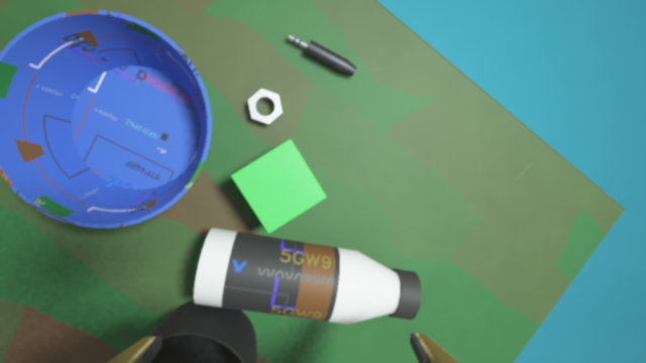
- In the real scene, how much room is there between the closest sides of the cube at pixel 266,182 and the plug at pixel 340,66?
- 5.5 cm
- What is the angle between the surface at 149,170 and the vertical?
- 90 degrees
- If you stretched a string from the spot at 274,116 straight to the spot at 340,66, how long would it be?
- 5.3 cm
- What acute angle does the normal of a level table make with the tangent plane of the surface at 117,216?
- 15 degrees
